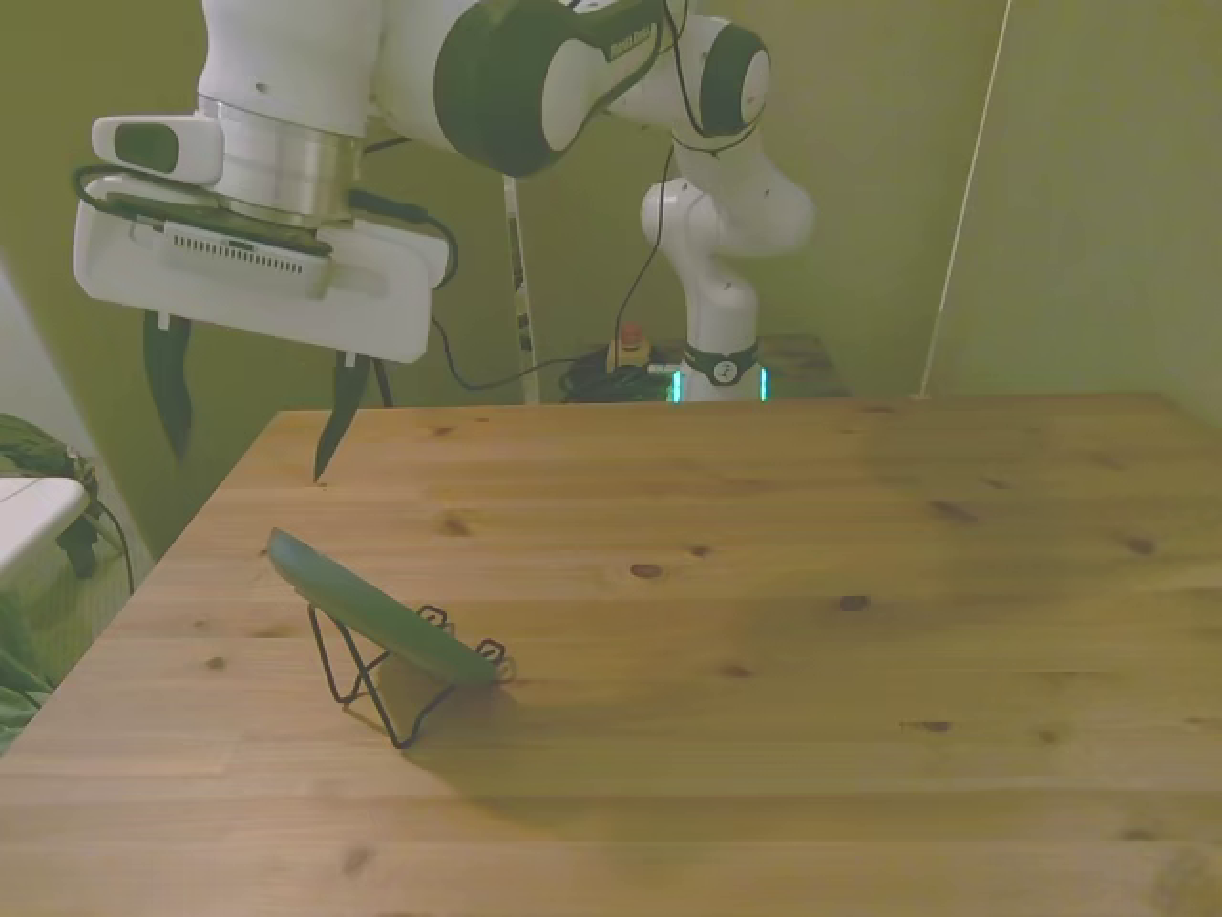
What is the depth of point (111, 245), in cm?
42.0
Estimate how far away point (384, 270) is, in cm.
45.0
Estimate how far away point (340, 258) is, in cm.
44.4
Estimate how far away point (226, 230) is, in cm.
42.8
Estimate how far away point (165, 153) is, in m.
0.391
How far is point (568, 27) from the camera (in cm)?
41.8
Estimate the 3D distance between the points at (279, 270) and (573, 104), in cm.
20.0
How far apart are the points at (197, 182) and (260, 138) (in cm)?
4.4
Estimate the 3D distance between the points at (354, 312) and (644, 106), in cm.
46.1
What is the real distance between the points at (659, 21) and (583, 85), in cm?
16.7
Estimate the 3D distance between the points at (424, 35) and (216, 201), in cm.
15.1
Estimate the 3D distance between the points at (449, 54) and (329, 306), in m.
0.160
